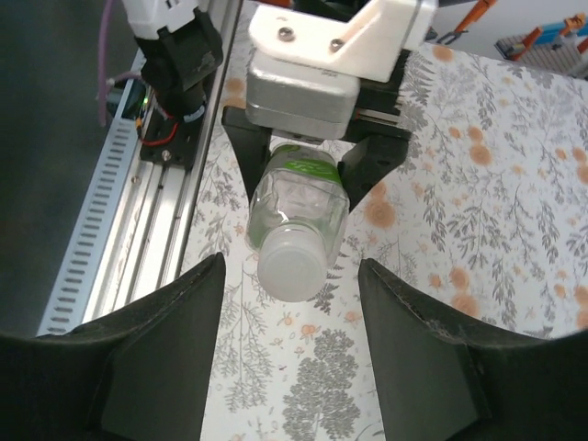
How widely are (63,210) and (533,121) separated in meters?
0.762

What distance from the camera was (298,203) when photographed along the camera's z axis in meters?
0.198

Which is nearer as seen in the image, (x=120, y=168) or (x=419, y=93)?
(x=120, y=168)

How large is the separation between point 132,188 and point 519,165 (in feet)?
1.984

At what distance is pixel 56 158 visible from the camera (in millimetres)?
464

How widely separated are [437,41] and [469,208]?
1.329 ft

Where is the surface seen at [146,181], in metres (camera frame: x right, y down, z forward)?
(-0.197, -0.050, 0.475)

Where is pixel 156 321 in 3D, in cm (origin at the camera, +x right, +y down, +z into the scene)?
(-3.1, 2.3, 8.1)

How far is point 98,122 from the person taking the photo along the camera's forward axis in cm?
49.4

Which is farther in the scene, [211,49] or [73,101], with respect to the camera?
[73,101]

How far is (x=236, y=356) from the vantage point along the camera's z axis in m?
0.417

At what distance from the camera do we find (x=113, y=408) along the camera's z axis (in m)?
0.063

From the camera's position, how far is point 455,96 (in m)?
0.633

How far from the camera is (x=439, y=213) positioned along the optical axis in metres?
0.538

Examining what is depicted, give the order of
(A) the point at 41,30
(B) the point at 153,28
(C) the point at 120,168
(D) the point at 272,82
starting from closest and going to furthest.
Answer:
(D) the point at 272,82 → (B) the point at 153,28 → (C) the point at 120,168 → (A) the point at 41,30

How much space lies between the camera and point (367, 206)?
521mm

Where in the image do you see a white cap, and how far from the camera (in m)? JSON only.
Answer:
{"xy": [293, 264], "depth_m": 0.165}

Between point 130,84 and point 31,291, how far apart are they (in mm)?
310
